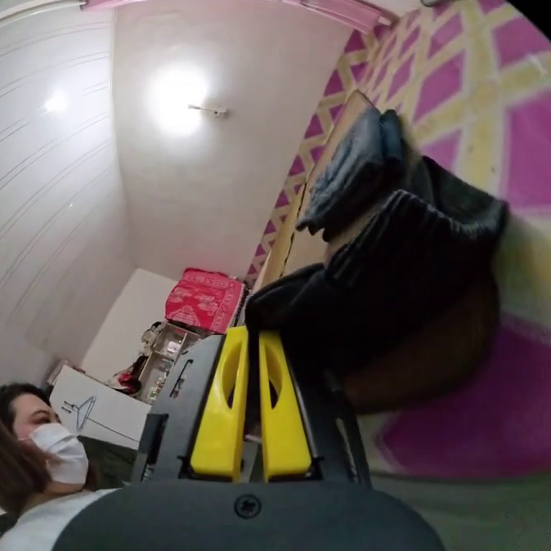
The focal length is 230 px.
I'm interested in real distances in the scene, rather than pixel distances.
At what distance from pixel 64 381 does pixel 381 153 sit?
157.60 inches

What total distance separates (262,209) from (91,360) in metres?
3.605

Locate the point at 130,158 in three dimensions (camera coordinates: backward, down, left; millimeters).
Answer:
(-2386, -1555, 1721)

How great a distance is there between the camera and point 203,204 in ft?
9.490

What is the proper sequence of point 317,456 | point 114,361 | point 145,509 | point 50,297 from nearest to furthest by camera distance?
1. point 145,509
2. point 317,456
3. point 50,297
4. point 114,361

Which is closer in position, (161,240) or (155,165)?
(155,165)

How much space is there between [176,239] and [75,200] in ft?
5.370

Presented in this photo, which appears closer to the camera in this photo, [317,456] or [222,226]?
[317,456]

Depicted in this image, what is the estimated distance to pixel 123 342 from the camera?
126.67 inches

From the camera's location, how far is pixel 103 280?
3078 mm

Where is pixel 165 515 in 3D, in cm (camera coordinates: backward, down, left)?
(-2.8, 5.2, 2.4)

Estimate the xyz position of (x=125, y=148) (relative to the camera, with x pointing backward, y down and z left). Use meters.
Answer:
(-2.278, -1.652, 1.735)

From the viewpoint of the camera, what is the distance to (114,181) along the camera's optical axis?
98.71 inches

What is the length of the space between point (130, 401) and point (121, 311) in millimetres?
1763

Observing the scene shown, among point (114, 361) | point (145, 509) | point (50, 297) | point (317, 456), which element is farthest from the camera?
point (114, 361)

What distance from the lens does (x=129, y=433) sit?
6.856 ft

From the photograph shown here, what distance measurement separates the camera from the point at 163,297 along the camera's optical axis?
3896 millimetres

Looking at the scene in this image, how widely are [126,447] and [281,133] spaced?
3.979m

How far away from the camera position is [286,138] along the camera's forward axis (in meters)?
2.114

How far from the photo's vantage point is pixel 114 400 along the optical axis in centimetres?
226.2

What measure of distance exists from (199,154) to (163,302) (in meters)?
2.647

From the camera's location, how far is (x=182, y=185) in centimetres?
269.2

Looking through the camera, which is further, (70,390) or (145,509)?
(70,390)
